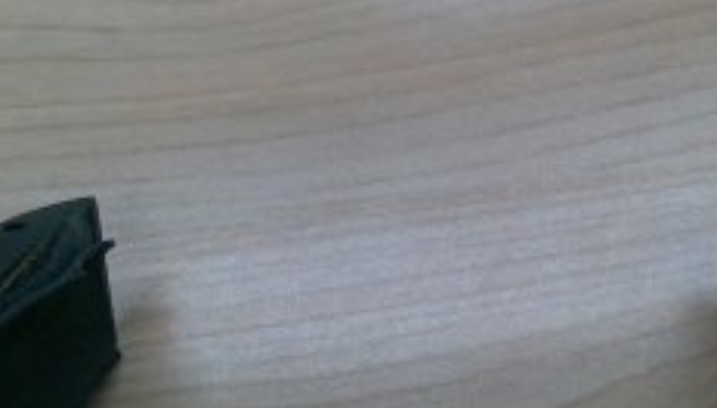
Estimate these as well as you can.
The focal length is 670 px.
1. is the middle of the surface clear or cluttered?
Clear, nothing on it
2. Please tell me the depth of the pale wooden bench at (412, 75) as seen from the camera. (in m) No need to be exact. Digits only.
0.12
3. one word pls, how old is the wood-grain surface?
Unknown
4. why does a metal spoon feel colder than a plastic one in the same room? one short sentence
Metal conducts heat away from your hand faster than plastic does.
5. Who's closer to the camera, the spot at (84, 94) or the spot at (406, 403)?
spot at (406, 403)
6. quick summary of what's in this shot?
A blurry view of a pale wood-grain surface, with a dark gripper-like part at the lower left and a dark smudge at the right edge.
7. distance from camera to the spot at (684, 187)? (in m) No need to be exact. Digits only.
0.11
